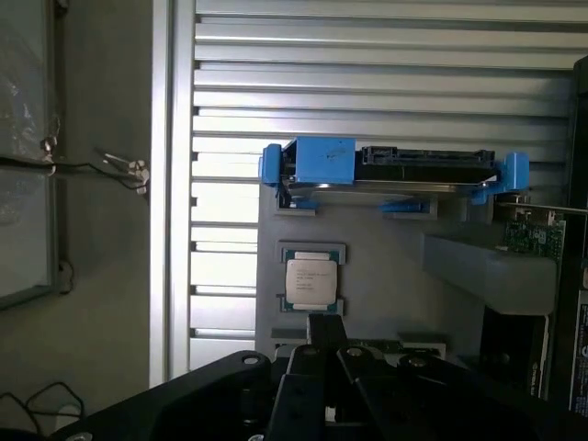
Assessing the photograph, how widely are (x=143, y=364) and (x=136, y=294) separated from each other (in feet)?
0.754

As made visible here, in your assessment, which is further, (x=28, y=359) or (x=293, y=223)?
(x=28, y=359)

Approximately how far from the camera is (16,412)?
3.945ft

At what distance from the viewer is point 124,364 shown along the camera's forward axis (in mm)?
1168

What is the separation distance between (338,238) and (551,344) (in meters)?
0.167

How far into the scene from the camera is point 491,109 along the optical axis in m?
0.310

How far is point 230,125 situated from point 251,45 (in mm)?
72

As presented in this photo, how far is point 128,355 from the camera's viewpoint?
1165 mm

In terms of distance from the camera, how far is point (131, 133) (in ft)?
3.647

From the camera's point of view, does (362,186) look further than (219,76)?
No

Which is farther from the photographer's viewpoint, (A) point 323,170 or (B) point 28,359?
(B) point 28,359

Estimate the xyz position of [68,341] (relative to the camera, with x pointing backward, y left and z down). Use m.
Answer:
(-1.174, 0.738, 0.382)

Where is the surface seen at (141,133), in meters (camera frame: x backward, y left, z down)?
(-1.110, 0.467, -0.281)

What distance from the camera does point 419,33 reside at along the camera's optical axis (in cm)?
30.9

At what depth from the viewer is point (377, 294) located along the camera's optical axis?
1.030 ft

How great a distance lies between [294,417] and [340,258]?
0.233 metres

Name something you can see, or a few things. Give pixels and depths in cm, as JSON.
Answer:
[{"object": "cpu", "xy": [311, 280], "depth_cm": 30.2}, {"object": "blue-railed hard drive", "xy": [395, 170], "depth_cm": 16.3}]

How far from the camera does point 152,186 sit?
0.313m
